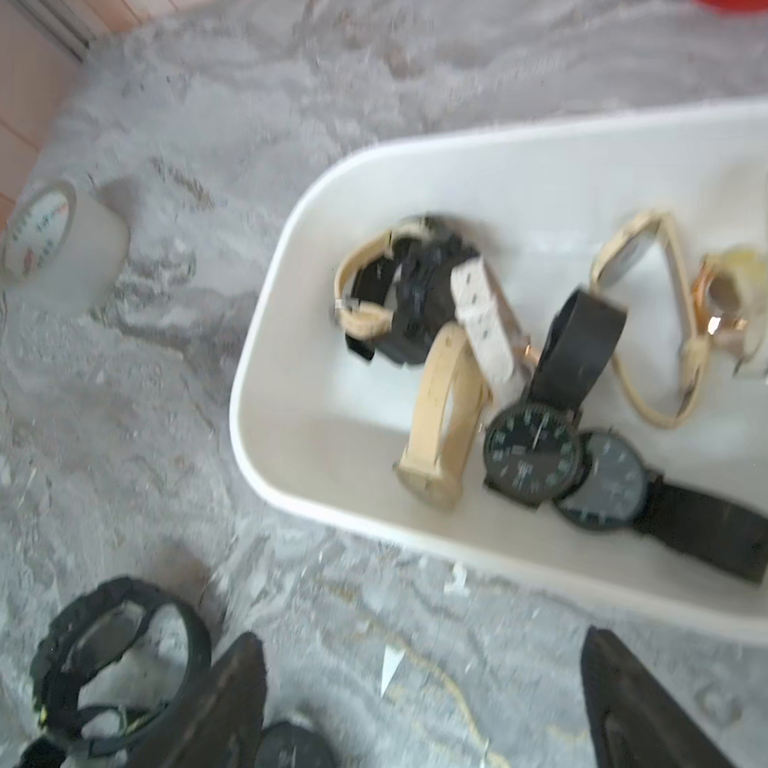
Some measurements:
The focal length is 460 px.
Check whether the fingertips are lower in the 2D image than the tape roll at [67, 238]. yes
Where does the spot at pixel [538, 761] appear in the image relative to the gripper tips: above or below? below
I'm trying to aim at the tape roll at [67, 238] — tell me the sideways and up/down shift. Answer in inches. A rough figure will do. 11 left and 1 up
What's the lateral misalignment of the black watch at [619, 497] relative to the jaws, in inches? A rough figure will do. 3 right
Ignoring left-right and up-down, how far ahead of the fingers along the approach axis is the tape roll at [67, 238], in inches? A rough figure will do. 12
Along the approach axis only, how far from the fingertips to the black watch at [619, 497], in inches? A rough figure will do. 4
